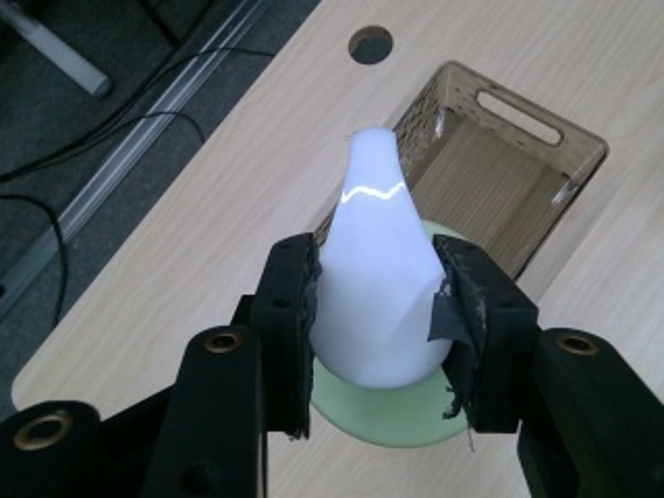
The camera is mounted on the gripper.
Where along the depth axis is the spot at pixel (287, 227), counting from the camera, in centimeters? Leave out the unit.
46.7
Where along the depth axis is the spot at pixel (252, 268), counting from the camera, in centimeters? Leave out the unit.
46.5
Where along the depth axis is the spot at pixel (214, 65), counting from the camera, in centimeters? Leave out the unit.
125.4
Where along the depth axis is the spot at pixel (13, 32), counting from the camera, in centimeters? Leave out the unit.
142.3
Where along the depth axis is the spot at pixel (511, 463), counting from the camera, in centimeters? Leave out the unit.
38.6
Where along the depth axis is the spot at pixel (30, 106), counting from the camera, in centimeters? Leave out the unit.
135.5
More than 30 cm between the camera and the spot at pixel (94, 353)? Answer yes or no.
yes
